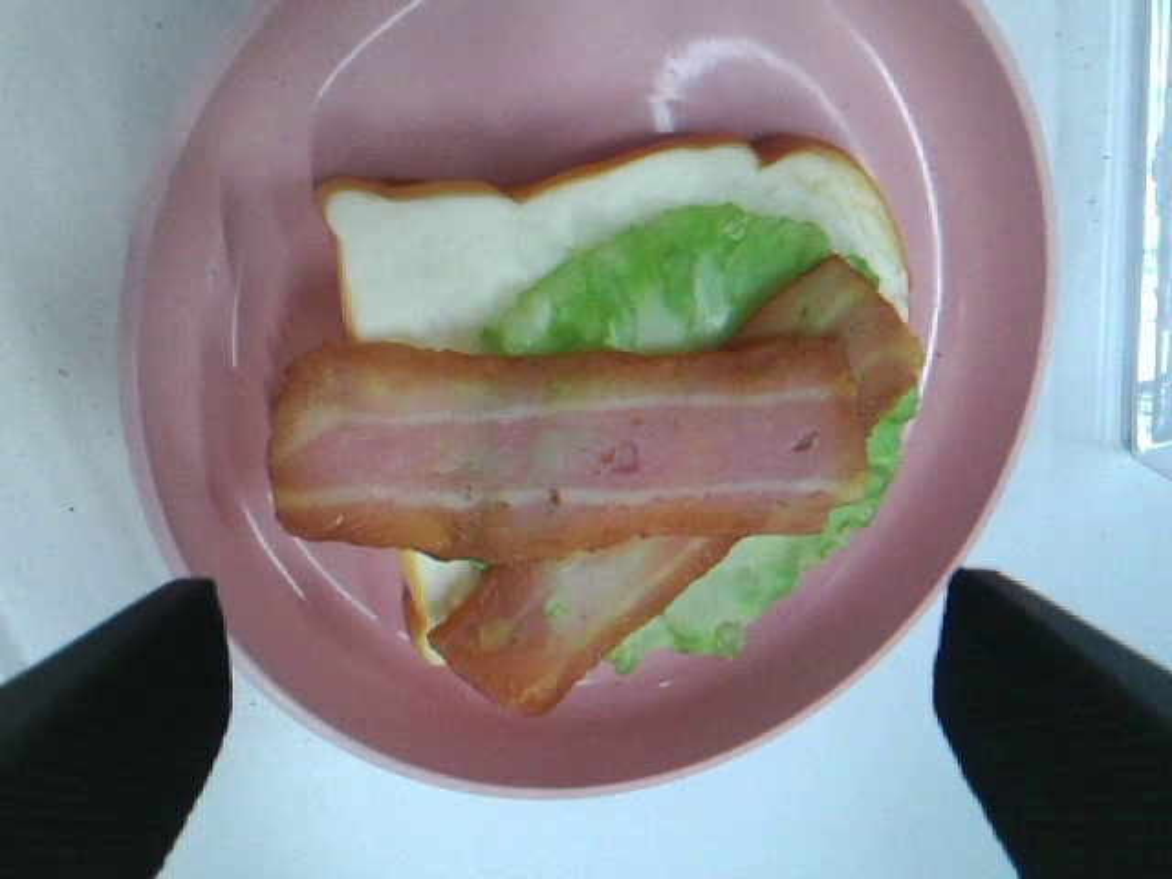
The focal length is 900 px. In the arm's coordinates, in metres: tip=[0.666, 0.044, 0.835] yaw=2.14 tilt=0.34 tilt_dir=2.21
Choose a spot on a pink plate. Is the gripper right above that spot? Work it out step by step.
Pink plate: pixel (502, 90)
Going straight down, the gripper lands at: (456, 437)
Error right in the image ≈ 0.018 m
Error up in the image ≈ 0.068 m
Image right, in the arm's axes = (cos(yaw), sin(yaw)) = (cos(2.14), sin(2.14)) = (-0.539, 0.842)
Image up, in the arm's axes = (-sin(yaw), cos(yaw)) = (-0.842, -0.539)
Move = error right * image right + error up * image up = 0.018 * (-0.539, 0.842) + 0.068 * (-0.842, -0.539) = (-0.067, -0.021) m
Target = tip + move = (0.666, 0.044) + (-0.067, -0.021) = (0.599, 0.023) m
Distance to move = sqrt((-0.067)^2 + (-0.021)^2) = 0.070 m
Lined up (within 0.02 m)? 0.070 >= 0.02, so no
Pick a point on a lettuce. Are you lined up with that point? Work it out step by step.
Lettuce: pixel (672, 282)
Going straight down, the gripper lands at: (456, 437)
Error right in the image ≈ 0.047 m
Error up in the image ≈ 0.031 m
Image right, in the arm's axes = (cos(yaw), sin(yaw)) = (cos(2.14), sin(2.14)) = (-0.539, 0.842)
Image up, in the arm's axes = (-sin(yaw), cos(yaw)) = (-0.842, -0.539)
Move = error right * image right + error up * image up = 0.047 * (-0.539, 0.842) + 0.031 * (-0.842, -0.539) = (-0.051, 0.023) m
Target = tip + move = (0.666, 0.044) + (-0.051, 0.023) = (0.615, 0.067) m
Distance to move = sqrt((-0.051)^2 + 0.023^2) = 0.056 m
Lined up (within 0.02 m)? 0.056 >= 0.02, so no
